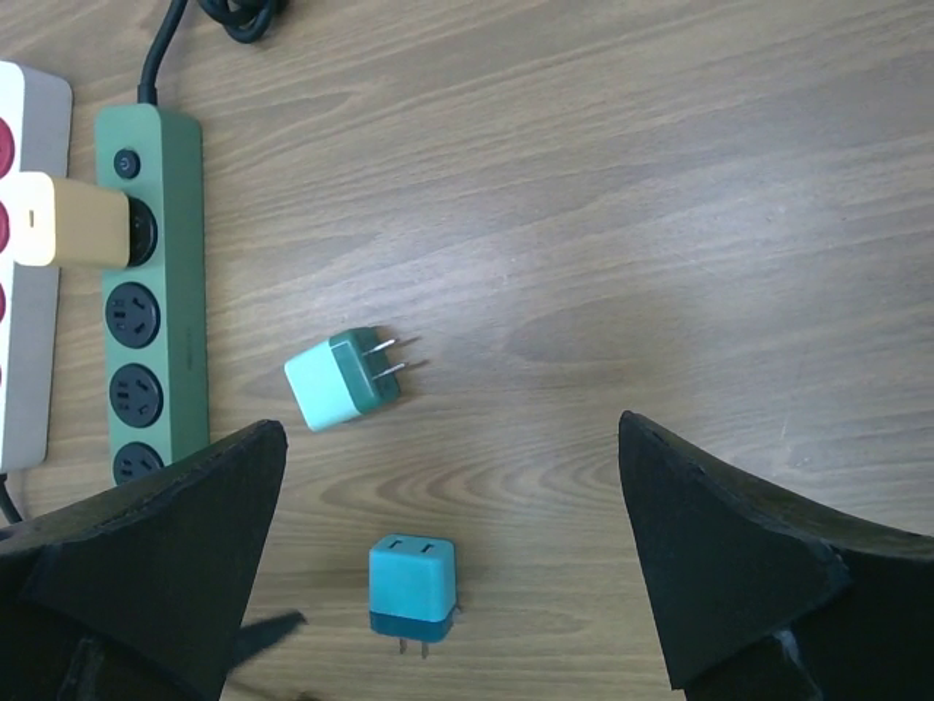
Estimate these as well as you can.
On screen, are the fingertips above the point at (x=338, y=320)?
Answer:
no
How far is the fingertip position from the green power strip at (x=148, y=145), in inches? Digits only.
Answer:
10.0
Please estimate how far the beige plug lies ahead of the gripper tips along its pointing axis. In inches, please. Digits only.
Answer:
5.4
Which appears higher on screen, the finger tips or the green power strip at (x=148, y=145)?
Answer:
the green power strip at (x=148, y=145)
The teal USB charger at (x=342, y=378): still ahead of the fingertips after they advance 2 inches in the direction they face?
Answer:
yes
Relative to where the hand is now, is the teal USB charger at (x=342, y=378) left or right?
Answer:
left
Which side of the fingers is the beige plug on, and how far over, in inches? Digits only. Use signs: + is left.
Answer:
7.1
